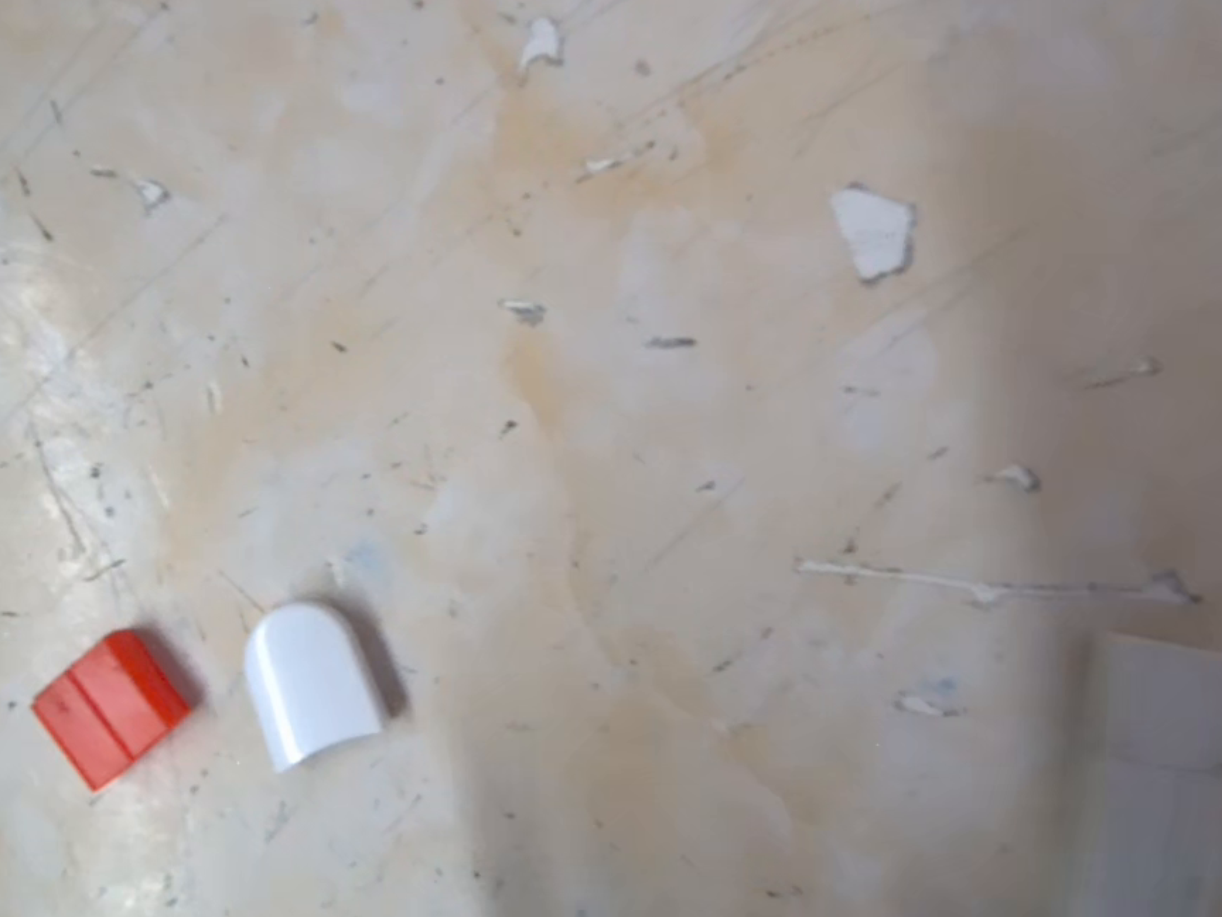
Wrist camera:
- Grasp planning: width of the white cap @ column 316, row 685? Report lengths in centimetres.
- 1.8 cm wide.
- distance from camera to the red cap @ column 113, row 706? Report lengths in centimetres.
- Depth: 14.0 cm.
